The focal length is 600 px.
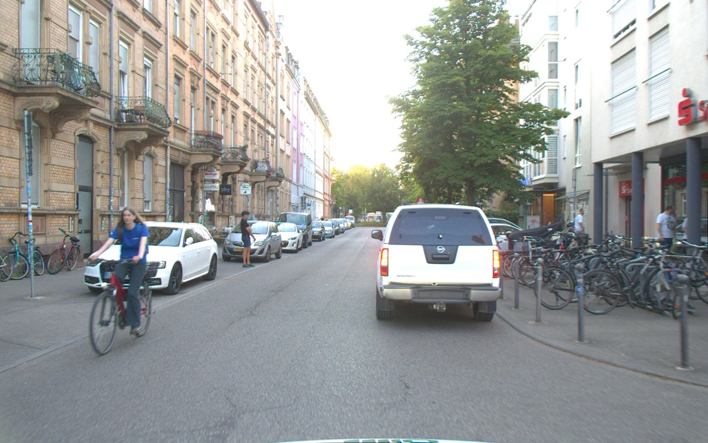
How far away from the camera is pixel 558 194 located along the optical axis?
31971mm

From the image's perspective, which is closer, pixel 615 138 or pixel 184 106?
pixel 615 138

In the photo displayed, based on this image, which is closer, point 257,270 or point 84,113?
point 84,113

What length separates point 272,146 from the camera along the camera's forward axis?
50.8 m

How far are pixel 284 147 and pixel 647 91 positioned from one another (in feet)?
138

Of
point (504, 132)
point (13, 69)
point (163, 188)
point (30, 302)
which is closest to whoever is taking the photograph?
point (30, 302)

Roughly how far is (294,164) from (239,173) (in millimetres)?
25526

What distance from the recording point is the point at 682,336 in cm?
749

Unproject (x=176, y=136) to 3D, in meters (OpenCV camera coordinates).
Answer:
(-8.10, -3.42, 26.31)

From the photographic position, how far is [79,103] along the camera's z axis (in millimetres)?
15579

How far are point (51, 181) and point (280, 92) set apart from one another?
128 ft

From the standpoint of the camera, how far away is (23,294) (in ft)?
38.6

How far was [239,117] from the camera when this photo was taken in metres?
38.2

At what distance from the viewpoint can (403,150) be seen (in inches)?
1064

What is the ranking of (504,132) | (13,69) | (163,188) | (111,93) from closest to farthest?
(13,69) < (111,93) < (163,188) < (504,132)

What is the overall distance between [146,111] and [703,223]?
17.4 m

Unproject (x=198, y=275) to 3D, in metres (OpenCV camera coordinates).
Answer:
(-3.78, 1.28, 13.98)

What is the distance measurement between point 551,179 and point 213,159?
66.3ft

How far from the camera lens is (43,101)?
14375 millimetres

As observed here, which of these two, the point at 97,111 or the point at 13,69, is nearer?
the point at 13,69

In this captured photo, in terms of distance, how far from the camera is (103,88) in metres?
19.4

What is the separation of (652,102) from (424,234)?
1106 cm

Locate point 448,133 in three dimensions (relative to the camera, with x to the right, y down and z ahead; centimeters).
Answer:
(455, -414, 3050)
